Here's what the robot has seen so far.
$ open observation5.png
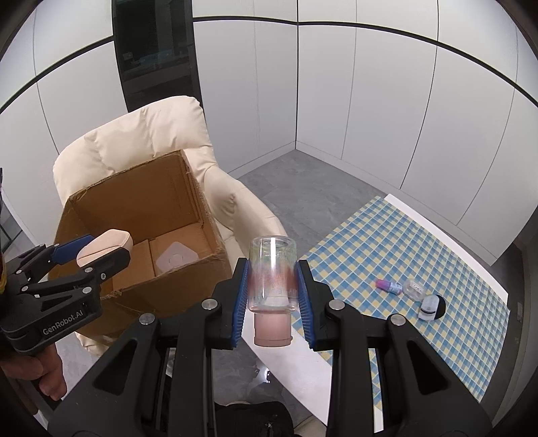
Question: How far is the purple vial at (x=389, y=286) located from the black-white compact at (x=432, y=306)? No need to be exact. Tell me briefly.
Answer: Around 111mm, point to point.

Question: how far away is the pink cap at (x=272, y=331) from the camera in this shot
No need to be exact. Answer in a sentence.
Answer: I'd say 96mm.

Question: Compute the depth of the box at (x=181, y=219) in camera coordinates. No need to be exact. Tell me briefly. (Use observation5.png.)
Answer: Around 500mm.

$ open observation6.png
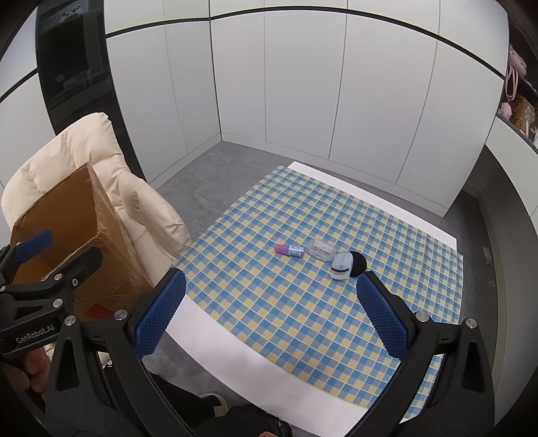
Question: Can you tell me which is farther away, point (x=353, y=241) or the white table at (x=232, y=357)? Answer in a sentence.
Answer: It's point (x=353, y=241).

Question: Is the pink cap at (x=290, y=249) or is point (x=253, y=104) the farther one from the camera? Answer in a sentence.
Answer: Point (x=253, y=104) is the more distant one.

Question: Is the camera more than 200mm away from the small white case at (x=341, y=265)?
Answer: Yes

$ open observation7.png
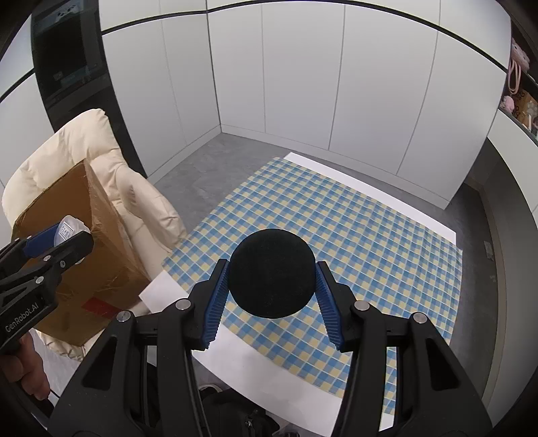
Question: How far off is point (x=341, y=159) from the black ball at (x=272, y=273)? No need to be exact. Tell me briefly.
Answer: 1298mm

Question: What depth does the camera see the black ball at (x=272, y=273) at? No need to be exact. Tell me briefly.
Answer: 111mm, roughly.

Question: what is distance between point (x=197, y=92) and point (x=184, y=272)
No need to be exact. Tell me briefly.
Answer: Approximately 1322mm.

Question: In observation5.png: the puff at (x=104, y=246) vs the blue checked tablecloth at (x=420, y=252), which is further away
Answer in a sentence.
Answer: That's the blue checked tablecloth.

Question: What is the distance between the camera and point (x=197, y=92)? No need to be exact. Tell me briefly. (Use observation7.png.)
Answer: About 1211mm from the camera.

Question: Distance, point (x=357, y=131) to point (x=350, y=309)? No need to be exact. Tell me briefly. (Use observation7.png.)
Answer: Around 1219mm.

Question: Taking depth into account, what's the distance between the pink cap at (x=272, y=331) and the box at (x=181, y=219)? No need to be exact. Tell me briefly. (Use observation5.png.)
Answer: Straight line: 466mm.

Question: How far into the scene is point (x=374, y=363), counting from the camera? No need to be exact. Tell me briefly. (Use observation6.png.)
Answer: Estimated at 241mm.

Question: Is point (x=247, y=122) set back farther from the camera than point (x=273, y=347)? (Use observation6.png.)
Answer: Yes

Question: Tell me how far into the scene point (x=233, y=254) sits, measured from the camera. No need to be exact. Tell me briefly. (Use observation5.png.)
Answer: Looks like 477mm.

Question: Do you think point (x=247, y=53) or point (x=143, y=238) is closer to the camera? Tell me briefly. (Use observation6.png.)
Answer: Point (x=143, y=238).

